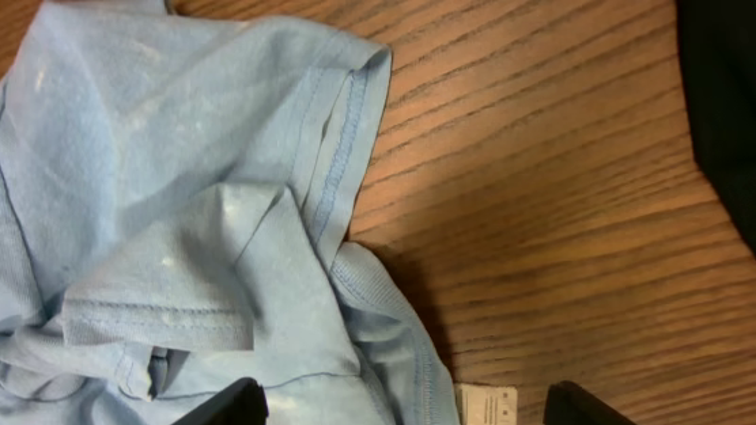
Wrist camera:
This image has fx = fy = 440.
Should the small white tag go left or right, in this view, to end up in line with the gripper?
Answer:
Left.
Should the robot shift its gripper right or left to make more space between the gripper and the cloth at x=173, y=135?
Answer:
Right.
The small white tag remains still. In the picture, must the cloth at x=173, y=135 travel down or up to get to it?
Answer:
Down.
